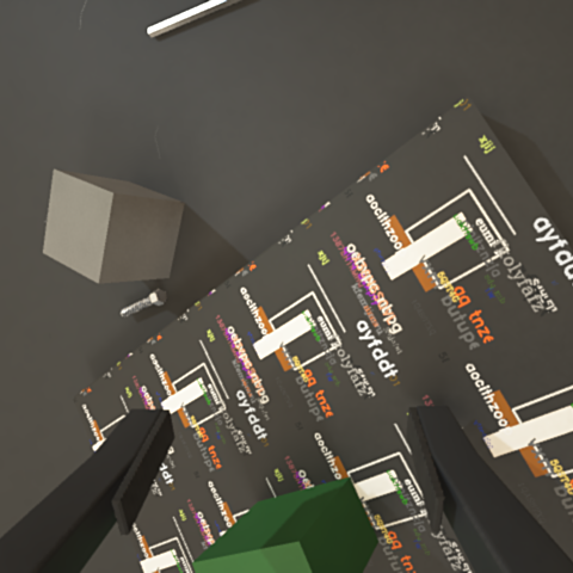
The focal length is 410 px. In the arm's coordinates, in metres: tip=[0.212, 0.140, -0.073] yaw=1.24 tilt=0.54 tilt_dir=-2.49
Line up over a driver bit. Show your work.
Driver bit: pixel (190, 16)
Going straight down, the gripper lands at: (328, 394)
Offset right in the image ~ -0.063 m
Offset up in the image ~ 0.138 m
Image right, in the arm's axes = (cos(yaw), sin(yaw)) = (cos(1.24), sin(1.24)) = (0.325, 0.946)
Image up, in the arm's axes = (-sin(yaw), cos(yaw)) = (-0.946, 0.325)
Move = offset right * image right + offset up * image up = -0.063 * (0.325, 0.946) + 0.138 * (-0.946, 0.325) = (-0.151, -0.015) m
Goal = tip + move = (0.212, 0.140) + (-0.151, -0.015) = (0.061, 0.125) m
Distance to move = sqrt((-0.151)**2 + (-0.015)**2) = 0.152 m
Lined up already (within 0.02 m)? 0.152 >= 0.02, so no
